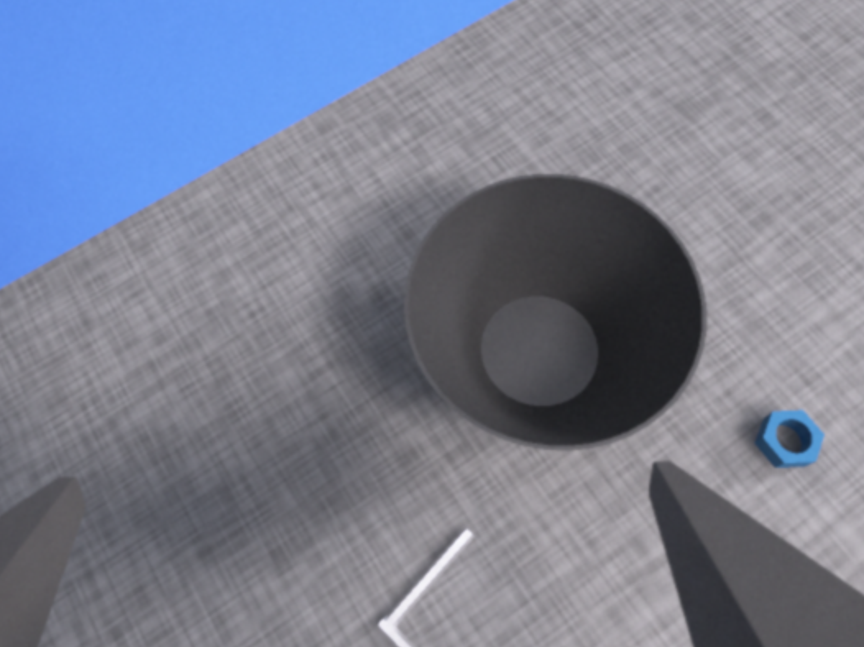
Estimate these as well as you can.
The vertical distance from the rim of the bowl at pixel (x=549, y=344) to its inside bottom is 4.2 cm.
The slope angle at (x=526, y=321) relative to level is 0 deg.
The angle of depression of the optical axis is 69 deg.
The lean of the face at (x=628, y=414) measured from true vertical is 26 deg.
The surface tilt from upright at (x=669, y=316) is 27 deg.
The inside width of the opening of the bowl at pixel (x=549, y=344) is 8.2 cm.
